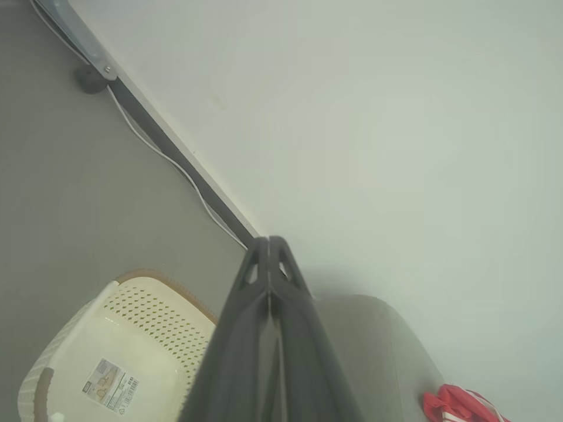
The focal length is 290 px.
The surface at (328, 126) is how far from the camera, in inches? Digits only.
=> 25.5
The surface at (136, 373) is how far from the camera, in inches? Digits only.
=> 18.4
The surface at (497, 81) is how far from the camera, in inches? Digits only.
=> 20.9
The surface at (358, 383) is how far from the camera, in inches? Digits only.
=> 21.9
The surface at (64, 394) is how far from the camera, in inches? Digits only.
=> 14.7
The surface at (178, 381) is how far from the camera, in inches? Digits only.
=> 20.5
